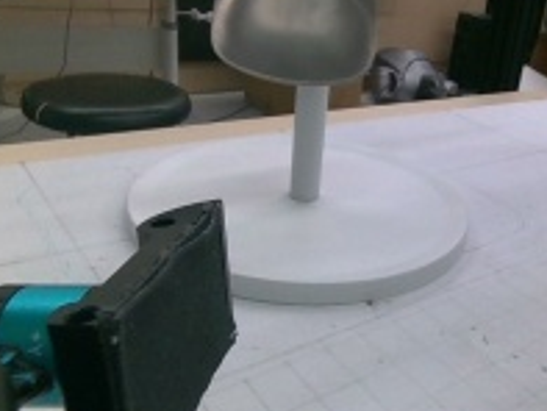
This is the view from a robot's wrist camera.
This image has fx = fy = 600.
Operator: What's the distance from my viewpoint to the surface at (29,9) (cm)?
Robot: 213.9 cm
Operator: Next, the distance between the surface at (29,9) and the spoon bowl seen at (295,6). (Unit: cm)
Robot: 207.4 cm
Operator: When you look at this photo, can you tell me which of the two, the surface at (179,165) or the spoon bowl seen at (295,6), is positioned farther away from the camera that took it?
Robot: the surface at (179,165)
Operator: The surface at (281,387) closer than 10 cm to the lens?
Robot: no
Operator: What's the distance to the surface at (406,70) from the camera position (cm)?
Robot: 258.5 cm
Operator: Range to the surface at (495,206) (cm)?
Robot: 40.9 cm
